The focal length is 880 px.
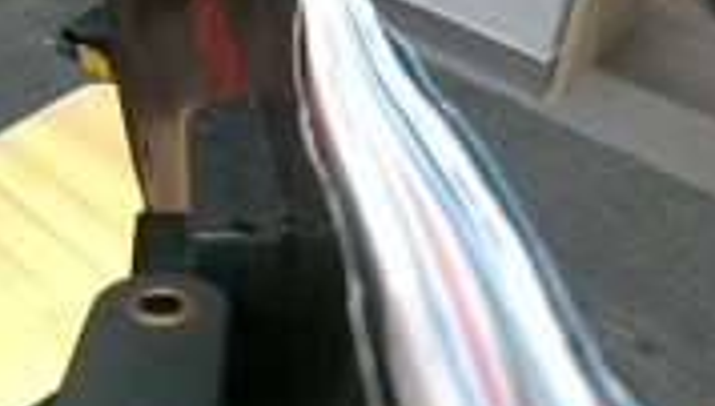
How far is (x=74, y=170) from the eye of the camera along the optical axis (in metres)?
0.606

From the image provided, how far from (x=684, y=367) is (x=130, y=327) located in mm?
1315

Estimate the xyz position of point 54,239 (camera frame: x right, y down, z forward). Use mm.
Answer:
(-200, 25, 559)

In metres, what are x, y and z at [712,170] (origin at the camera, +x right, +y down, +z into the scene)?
(0.580, -0.060, 1.582)

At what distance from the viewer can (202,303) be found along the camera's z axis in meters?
0.073

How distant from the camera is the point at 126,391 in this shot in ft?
0.206

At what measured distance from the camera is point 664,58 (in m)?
1.811

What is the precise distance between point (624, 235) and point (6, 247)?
1.106 meters

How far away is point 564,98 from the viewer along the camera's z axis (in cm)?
169.6

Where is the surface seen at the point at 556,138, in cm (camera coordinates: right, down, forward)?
(33.7, -11.7, 160.6)

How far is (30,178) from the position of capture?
23.42 inches

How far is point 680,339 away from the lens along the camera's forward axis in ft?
4.336

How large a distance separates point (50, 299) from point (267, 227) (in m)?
0.476

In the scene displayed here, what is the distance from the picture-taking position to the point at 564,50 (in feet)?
5.357

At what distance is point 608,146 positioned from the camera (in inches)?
63.20
